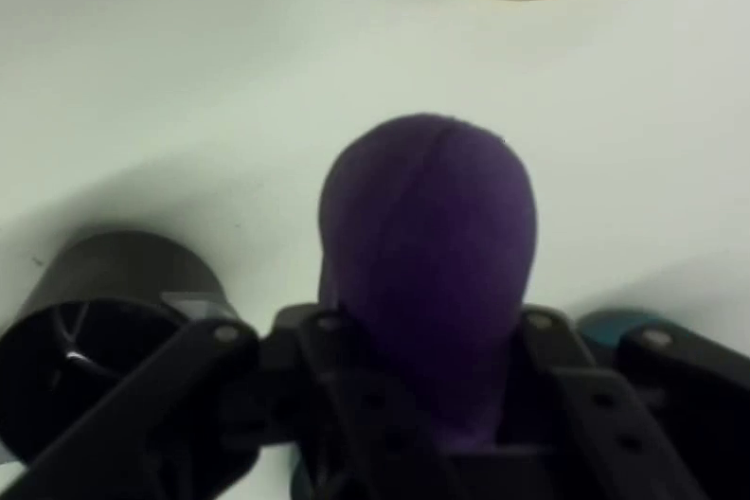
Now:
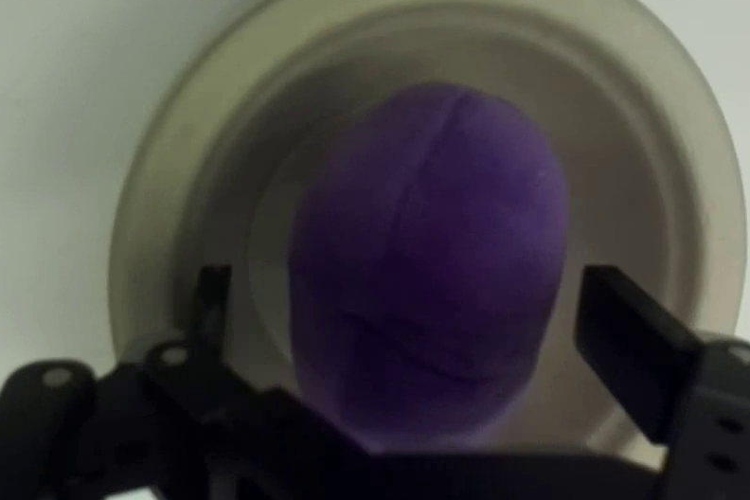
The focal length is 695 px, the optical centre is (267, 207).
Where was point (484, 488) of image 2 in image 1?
on the gripper
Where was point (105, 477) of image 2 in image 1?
on the gripper
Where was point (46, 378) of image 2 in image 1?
on the gripper
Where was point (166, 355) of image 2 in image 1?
on the gripper
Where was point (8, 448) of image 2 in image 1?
on the gripper
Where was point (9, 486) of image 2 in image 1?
on the gripper
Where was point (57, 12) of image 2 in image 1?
out of view
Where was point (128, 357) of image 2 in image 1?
on the gripper
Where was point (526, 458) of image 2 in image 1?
on the gripper
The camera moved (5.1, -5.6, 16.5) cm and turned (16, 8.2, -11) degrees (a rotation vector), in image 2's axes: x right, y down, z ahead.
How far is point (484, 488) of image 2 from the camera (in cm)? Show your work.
In image 1: it moves with the camera, so can't triangulate
Estimated depth: about 9.0 cm
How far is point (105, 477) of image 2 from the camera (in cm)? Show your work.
In image 1: it moves with the camera, so can't triangulate
Estimated depth: about 11.5 cm
